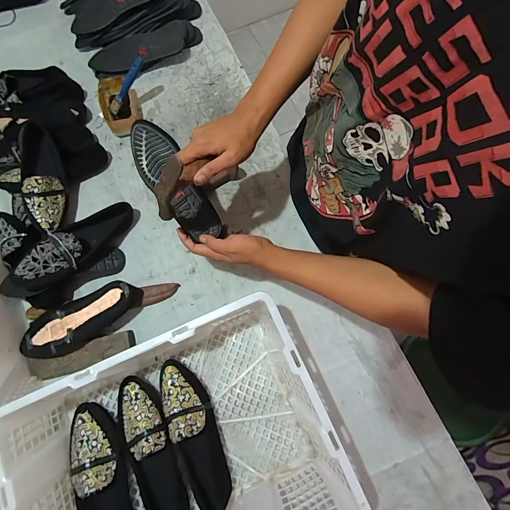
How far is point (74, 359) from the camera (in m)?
0.600
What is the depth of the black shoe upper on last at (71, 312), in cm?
62.1
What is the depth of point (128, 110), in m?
0.728
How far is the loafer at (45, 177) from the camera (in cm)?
66.5
